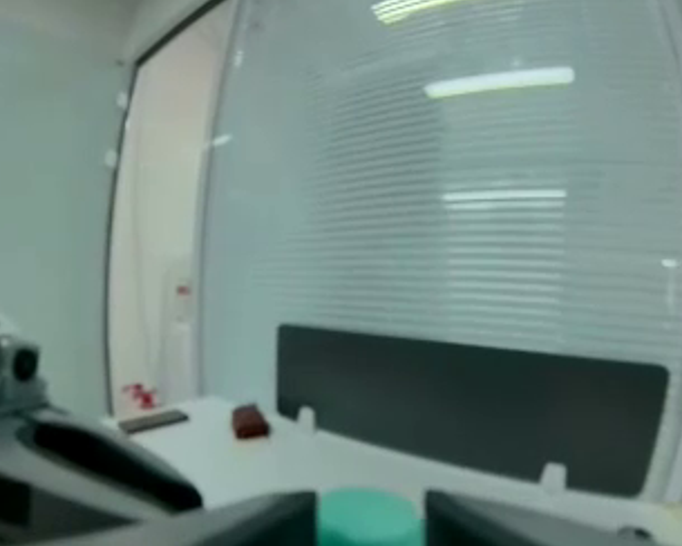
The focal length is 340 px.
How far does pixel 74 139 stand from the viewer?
1484mm

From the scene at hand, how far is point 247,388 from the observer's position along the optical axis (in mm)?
893

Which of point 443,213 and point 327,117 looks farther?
point 327,117

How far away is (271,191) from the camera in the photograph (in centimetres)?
91.2

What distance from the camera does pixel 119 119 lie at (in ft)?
5.447

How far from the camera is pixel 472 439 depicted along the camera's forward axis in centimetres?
52.9

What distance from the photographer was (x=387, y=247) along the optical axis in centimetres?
70.3

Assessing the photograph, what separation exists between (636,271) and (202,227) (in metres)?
1.125

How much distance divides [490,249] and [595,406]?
0.329 m

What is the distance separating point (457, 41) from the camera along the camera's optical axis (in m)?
0.670

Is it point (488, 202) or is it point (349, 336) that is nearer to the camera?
point (488, 202)

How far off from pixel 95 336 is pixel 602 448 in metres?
2.036

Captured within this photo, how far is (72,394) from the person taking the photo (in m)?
1.393

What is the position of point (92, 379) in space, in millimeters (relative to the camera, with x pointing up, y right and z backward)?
(-501, -1299, -1481)

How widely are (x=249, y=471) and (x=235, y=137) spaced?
94.2 centimetres

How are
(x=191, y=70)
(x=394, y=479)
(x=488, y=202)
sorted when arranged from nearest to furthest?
(x=394, y=479)
(x=488, y=202)
(x=191, y=70)

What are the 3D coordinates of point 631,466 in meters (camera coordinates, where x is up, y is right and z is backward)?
(-0.298, 0.476, -0.376)

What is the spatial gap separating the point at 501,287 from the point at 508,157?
0.247 m

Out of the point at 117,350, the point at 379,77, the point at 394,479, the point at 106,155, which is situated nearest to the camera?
the point at 394,479

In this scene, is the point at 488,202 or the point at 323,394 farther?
the point at 323,394

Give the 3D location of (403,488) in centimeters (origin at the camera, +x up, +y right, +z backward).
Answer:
(-36.0, 10.3, -48.3)

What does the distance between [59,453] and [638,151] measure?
80.4 cm

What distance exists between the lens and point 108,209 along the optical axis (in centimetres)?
162.1
